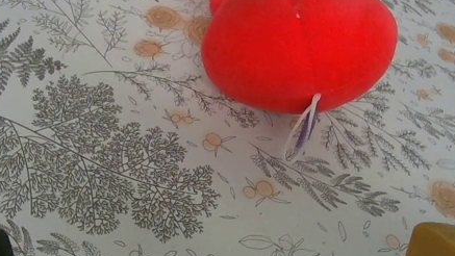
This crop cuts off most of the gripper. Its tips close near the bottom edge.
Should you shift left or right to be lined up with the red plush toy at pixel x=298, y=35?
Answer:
right
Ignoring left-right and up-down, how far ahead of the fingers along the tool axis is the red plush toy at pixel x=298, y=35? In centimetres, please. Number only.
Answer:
16.0
